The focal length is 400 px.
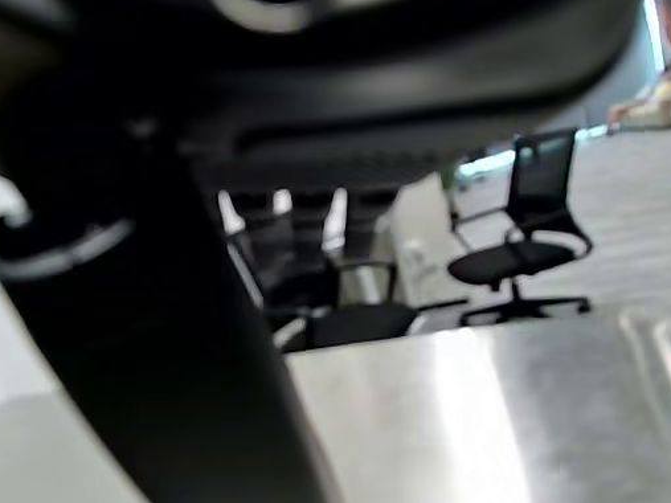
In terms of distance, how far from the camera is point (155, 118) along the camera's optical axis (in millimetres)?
54

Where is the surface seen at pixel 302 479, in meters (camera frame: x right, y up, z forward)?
(-0.008, -0.050, 0.085)

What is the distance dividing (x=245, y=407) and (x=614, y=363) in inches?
15.99

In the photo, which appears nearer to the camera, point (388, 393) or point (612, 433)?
point (612, 433)

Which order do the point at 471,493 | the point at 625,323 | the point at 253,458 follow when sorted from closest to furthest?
the point at 253,458
the point at 471,493
the point at 625,323

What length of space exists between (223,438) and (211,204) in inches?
1.77

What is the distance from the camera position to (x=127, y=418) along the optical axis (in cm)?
6.7

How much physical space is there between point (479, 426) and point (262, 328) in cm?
33.4

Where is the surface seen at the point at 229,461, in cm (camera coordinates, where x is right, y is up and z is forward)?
(-2.1, -4.2, 7.6)

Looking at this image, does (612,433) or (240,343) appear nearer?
(240,343)

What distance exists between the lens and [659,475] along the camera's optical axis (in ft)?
0.847

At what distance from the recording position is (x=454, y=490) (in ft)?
0.974

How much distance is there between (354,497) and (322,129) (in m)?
0.341

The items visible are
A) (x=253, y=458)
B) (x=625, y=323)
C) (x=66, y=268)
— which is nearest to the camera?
(x=66, y=268)

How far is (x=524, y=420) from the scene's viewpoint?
1.121ft

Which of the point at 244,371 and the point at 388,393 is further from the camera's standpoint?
the point at 388,393

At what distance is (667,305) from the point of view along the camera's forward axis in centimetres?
174.3

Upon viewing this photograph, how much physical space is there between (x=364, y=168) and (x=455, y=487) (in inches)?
12.13

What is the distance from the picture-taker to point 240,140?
63mm

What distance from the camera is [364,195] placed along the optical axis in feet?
0.340

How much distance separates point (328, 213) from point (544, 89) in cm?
6.7

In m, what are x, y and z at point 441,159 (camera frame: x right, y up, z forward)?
(0.018, 0.016, 0.071)

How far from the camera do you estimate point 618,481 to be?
0.864ft
